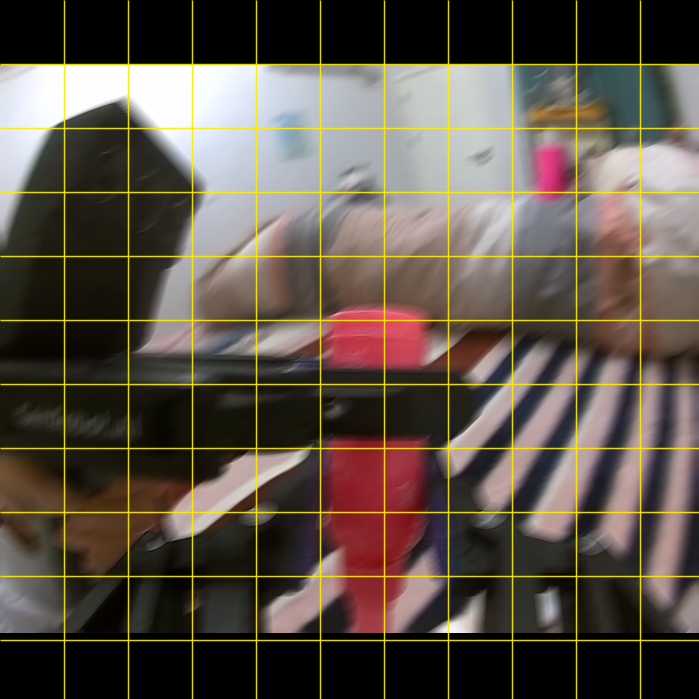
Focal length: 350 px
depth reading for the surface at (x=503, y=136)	241.7 cm
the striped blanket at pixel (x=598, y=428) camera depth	35.4 cm
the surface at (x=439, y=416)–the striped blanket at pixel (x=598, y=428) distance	40.1 cm
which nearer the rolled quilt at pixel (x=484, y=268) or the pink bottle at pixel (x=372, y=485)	the pink bottle
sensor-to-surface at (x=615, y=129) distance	162.7 cm
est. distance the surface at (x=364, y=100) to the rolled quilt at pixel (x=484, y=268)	307.5 cm
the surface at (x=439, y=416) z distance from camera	8.8 cm
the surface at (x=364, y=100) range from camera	271.2 cm
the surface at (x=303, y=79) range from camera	229.5 cm
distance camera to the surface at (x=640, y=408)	35.4 cm
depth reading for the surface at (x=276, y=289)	86.6 cm
